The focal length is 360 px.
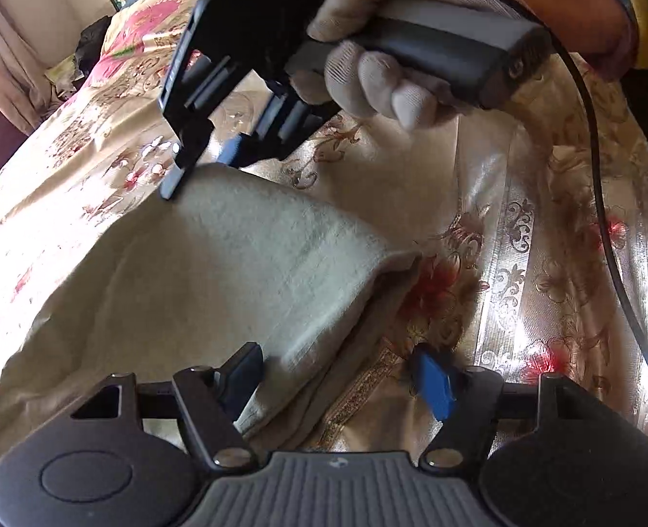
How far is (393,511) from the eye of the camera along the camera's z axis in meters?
0.046

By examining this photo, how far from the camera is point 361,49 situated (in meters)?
0.137

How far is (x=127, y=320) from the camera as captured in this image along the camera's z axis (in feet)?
0.599

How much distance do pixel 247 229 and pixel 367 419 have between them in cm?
11.1

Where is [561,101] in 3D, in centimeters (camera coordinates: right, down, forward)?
(20.0, -13.9, 23.5)

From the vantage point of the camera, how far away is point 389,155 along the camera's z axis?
0.246 m

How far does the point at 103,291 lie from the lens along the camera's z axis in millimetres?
188

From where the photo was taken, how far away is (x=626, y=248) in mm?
145

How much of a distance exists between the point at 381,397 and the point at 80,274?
7.14 inches

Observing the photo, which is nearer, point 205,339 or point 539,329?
point 539,329

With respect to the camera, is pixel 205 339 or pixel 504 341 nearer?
pixel 504 341

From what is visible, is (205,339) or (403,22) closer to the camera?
(403,22)

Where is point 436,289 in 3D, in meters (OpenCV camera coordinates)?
(0.056, 0.013, 0.173)

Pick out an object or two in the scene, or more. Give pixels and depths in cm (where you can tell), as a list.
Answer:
- black cable [601,221]
- floral bedspread [504,202]: 18.2 cm

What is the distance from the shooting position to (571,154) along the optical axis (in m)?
0.197

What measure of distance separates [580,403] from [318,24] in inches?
6.88

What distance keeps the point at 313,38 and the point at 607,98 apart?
0.312m

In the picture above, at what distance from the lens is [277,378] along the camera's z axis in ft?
0.466
